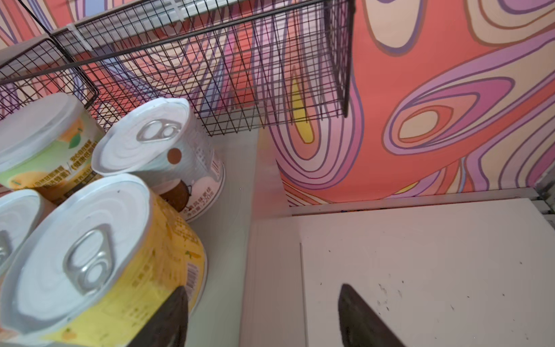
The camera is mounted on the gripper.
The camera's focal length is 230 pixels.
Which lies at a shorter distance from the camera: pixel (12, 230) or the yellow-label can at (98, 271)?
Answer: yellow-label can at (98, 271)
For my depth test, please say which of pixel (387, 90) and pixel (293, 33) is the farther object.
Answer: pixel (387, 90)
Does the gap between the lens and pixel (74, 79) exceed 20 cm? (Y/N)
Answer: Y
Which is further into the scene, pixel (470, 9) or pixel (34, 261)?
Answer: pixel (470, 9)
Need depth of pixel (99, 146) from the camera. Report lengths in cm.
Answer: 15.6
